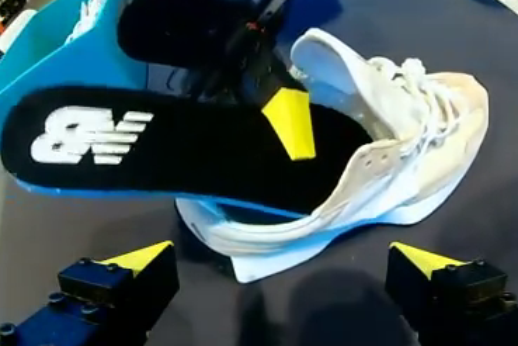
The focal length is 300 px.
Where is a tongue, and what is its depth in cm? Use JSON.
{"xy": [319, 54], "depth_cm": 17.6}
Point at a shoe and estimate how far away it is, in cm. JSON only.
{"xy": [424, 120], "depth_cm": 18.7}
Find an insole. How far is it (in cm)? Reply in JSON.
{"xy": [194, 148], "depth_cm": 12.8}
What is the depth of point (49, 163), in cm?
8.5
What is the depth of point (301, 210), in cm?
16.3
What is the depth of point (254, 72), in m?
0.188
